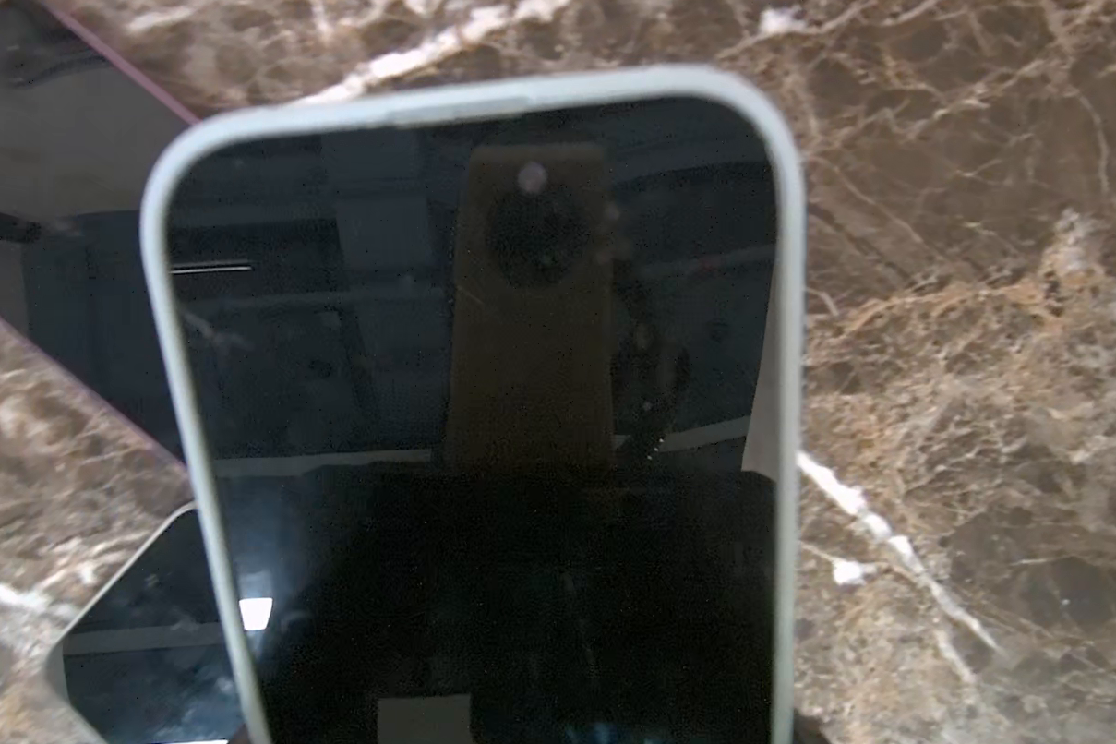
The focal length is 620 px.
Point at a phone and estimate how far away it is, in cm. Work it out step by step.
Location: (44, 134)
Edge pixels: (11, 331), (181, 104)
Apparent size = √((181 − 11)² + (331 − 104)²) = 284 px
Physical size ≈ 7.1 cm
Depth = focal length × physical size / apparent size = 620 × 7.1 / 284 = 15.5 cm
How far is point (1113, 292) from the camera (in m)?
0.166
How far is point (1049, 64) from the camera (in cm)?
16.2
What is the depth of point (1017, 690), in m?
0.174
